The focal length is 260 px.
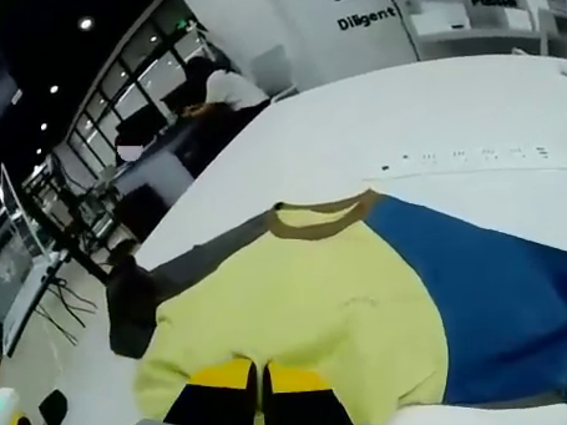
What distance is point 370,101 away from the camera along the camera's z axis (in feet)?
1.740

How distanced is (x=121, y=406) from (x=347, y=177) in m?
0.411

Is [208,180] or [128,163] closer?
[208,180]

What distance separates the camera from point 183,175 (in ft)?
6.436

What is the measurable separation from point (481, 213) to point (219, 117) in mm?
1979

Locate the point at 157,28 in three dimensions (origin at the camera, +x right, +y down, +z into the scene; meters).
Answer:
(-1.587, -2.583, 2.630)

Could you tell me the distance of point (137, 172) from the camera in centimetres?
207.7

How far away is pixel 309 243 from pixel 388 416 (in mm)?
185

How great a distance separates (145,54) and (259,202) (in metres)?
3.940

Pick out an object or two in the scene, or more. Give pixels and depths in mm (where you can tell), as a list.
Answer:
- brown collar [320,214]: 299 mm
- seated person [214,90]: 1780 mm
- blue sleeve [515,303]

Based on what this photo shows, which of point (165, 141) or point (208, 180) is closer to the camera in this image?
point (208, 180)

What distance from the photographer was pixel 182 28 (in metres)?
2.602

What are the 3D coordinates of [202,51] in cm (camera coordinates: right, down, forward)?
(-69.4, -151.6, 203.3)

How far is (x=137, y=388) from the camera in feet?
0.543

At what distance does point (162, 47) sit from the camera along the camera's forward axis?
2846mm

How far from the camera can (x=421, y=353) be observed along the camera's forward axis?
0.448 ft

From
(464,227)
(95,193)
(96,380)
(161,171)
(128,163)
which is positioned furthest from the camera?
(95,193)

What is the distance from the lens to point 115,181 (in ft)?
7.450
